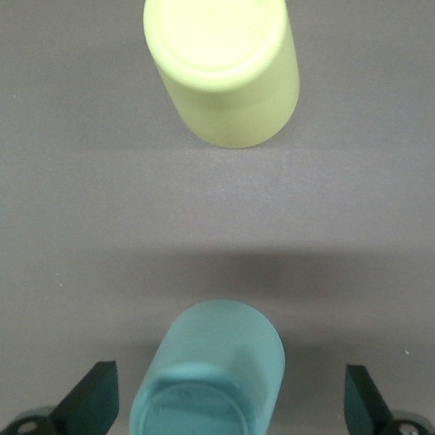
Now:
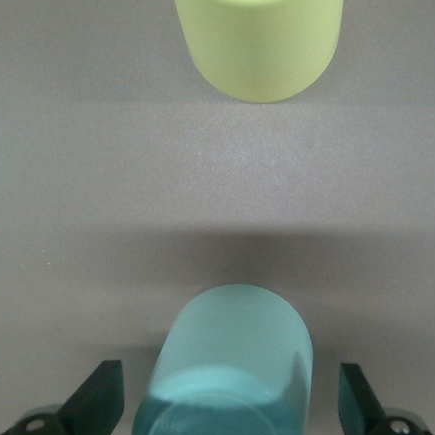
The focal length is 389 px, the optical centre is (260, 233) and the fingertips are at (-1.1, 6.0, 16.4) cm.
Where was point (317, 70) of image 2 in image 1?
[281, 122]
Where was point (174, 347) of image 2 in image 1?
[164, 351]
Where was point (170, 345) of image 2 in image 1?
[161, 350]
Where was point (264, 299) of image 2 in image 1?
[242, 312]
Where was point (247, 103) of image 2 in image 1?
[225, 149]
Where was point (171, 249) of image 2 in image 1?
[164, 270]
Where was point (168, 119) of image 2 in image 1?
[160, 163]
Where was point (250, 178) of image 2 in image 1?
[228, 210]
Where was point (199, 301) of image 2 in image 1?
[188, 313]
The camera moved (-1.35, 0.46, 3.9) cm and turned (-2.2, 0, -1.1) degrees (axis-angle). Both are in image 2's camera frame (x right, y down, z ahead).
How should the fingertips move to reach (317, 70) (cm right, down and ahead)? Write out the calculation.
In image 1: (281, 122)
Lens distortion: small
Without the rotation = (281, 122) rotated by (2.2, 0, 1.1) degrees = (284, 106)
Shift in y = 106 - 70 = 36 px
Pixels from centre = 106 - 233 = -127 px
Depth = (focal length * move down - pixels from centre * move ahead) / shift = (389 * 0.46 - (-127) * 3.9) / 36 = (178.94 - (-495.3)) / 36 = 674.24 / 36 = 18.7 cm
Right of the camera = (x - centre x) * depth / focal length = (317 - 260) * 18.7 / 389 = 2.7 cm
Down from the camera = (y - centre y) * depth / focal length = (70 - 233) * 18.7 / 389 = -7.8 cm
Offset = (right, down, depth) - fingertips = (2.7, -7.8, 18.7) - (-1.1, 6.0, 16.4) = (3.8, -13.8, 2.3) cm
Is that point where the fingertips would close? no
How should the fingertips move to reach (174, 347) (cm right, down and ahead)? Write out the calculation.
In image 1: (164, 351)
Lens distortion: small
Without the rotation = (164, 351) rotated by (2.2, 0, 1.1) degrees = (163, 333)
Shift in y = 333 - 347 = -14 px
Pixels from centre = 333 - 233 = 100 px
Depth = (focal length * move down - pixels from centre * move ahead) / shift = (389 * 0.46 - 100 * 3.9) / (-14) = (178.94 - 390) / (-14) = -211.06 / (-14) = 15.1 cm
Right of the camera = (x - centre x) * depth / focal length = (174 - 260) * 15.1 / 389 = -3.3 cm
Down from the camera = (y - centre y) * depth / focal length = (347 - 233) * 15.1 / 389 = 4.4 cm
Offset = (right, down, depth) - fingertips = (-3.3, 4.4, 15.1) - (-1.1, 6.0, 16.4) = (-2.2, -1.6, -1.3) cm
Is that point where the fingertips would close? maybe
